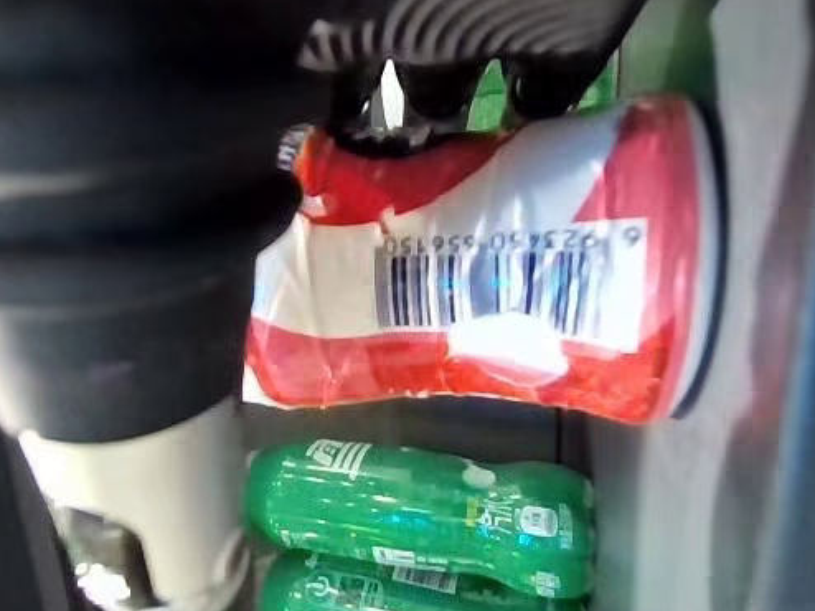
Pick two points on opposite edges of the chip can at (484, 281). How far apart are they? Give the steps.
Physical span ≈ 4.9 cm
Edge pixels: (480, 397), (491, 134)
Span in pixels = √((491 - 480)² + (397 - 134)²) = 263 px
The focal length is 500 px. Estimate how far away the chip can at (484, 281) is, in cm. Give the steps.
Distance = focal length · physical span / span in pixels = 500 · 4.9 / 263 = 9.3 cm
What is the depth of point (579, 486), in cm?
22.9
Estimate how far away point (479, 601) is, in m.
0.25
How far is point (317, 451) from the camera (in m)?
0.27
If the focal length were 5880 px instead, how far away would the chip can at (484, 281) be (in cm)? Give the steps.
Distance = focal length · physical span / span in pixels = 5880 · 4.9 / 263 = 109.6 cm
